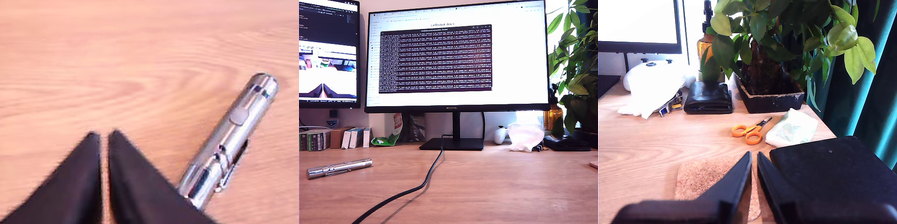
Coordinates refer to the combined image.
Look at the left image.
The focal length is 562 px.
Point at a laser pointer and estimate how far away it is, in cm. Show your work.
Pixel: (228, 137)
Edge pixels: (214, 128), (245, 148)
Apparent size = √((245 - 214)² + (148 - 128)²) = 37 px
Real size ≈ 1.9 cm
Depth = focal length × real size / apparent size = 562 × 1.9 / 37 = 28.9 cm
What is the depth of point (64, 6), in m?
0.42
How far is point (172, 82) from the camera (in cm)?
34.8
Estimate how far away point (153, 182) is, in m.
0.10
